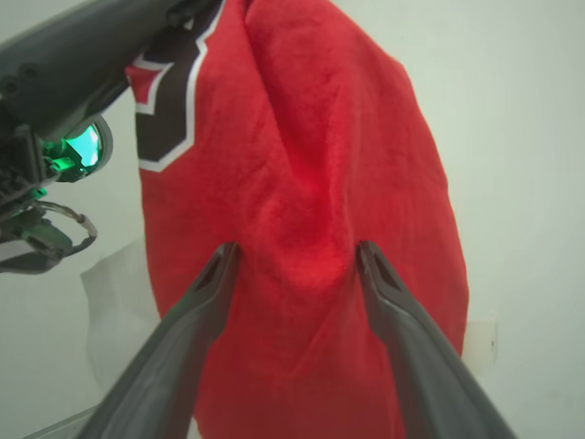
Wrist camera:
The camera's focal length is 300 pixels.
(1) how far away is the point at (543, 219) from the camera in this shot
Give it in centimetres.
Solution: 40.3 cm.
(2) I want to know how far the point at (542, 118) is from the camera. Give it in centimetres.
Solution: 38.9 cm.
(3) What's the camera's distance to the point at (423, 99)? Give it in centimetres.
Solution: 53.5 cm.
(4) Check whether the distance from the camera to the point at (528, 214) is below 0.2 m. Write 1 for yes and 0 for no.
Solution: 0
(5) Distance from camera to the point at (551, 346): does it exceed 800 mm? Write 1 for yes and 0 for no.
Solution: 0
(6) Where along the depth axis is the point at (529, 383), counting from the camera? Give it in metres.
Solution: 0.442 m.
